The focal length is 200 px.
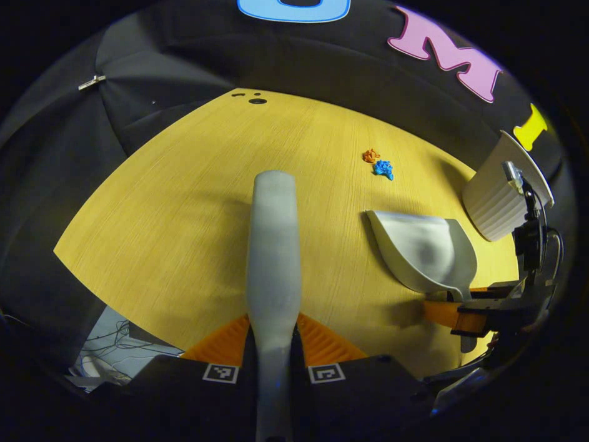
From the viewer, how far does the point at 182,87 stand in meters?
0.476

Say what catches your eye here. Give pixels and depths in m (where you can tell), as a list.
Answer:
- white ribbed garbage bin [494, 202]
- yellow bench [170, 221]: 0.232 m
- dustpan [423, 252]: 0.270 m
- trash [379, 164]: 0.365 m
- small broom [273, 246]: 0.128 m

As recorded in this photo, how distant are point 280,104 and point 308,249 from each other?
19.75 inches

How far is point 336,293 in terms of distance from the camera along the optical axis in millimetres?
223

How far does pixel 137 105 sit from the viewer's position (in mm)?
414

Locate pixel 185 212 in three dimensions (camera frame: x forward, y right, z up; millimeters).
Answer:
(245, -148, 14)

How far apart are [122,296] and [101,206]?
0.185 m

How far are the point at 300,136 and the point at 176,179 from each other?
272mm

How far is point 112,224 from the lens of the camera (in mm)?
206

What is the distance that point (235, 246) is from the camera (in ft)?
0.759

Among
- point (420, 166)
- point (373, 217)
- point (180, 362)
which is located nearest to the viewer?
point (180, 362)

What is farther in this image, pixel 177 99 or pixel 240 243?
pixel 177 99

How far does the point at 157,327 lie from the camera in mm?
151

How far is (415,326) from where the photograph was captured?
0.206 meters

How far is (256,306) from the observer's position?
0.108 metres

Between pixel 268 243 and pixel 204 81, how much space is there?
29.81 inches

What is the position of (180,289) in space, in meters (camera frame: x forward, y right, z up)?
(0.185, -0.125, -0.087)
